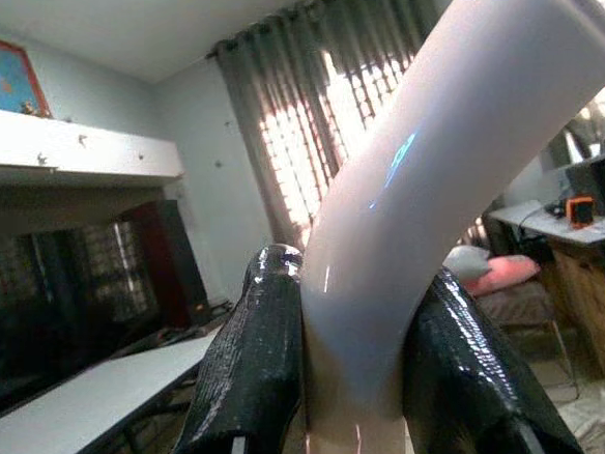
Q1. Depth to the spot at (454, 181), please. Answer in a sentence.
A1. The z-distance from the camera to the spot at (454, 181) is 0.063 m.

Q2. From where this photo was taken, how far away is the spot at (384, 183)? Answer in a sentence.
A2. The spot at (384, 183) appears at a camera distance of 0.065 m.

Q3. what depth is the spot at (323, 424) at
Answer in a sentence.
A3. Measured from the camera, the spot at (323, 424) is 0.073 m away.

